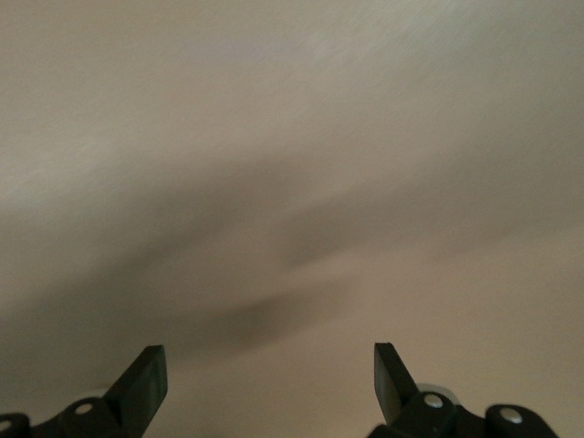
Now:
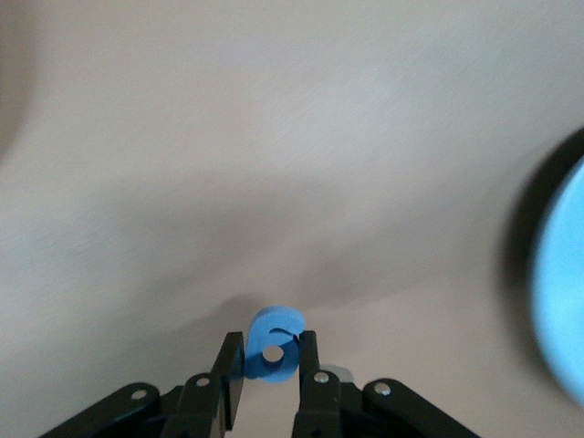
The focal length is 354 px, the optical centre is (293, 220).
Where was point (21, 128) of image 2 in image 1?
out of view
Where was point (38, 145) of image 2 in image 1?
out of view
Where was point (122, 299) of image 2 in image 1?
out of view
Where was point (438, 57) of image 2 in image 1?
out of view
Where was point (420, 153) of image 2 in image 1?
out of view
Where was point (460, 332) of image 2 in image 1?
out of view
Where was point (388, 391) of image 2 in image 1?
on the gripper
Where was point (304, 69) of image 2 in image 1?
out of view
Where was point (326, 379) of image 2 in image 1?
on the gripper
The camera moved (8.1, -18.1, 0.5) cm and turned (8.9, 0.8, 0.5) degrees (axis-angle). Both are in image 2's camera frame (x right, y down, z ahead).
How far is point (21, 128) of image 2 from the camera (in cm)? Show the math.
Same point in image 1: out of view, so can't triangulate
Depth ≈ 18.6 cm
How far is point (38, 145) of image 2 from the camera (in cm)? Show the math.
Same point in image 1: out of view, so can't triangulate
Depth ≈ 18.7 cm
